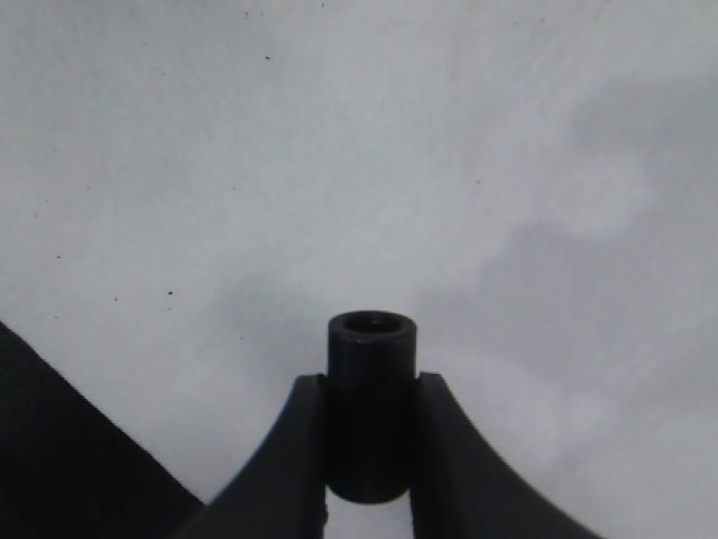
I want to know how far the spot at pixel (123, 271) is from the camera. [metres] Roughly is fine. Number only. 0.23
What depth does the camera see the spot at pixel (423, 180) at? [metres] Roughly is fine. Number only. 0.23
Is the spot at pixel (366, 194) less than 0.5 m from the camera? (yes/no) yes
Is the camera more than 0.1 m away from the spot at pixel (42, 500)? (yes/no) yes
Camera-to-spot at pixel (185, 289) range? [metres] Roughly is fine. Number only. 0.24
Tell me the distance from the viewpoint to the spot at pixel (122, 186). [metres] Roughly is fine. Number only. 0.23
